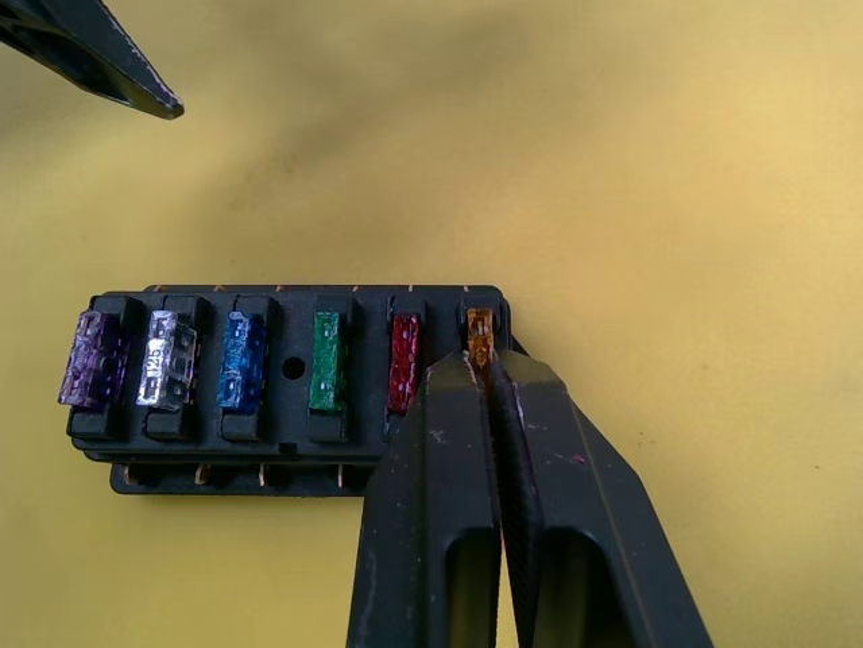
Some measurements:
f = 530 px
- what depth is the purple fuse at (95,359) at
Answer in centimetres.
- 11.8 centimetres
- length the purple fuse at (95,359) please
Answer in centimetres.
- 2.2 centimetres
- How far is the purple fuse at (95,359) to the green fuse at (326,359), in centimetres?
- 5.3 centimetres
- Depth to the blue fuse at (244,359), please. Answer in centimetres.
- 11.8 centimetres
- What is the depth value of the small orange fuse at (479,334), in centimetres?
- 11.1 centimetres
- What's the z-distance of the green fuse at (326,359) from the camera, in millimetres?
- 118 millimetres
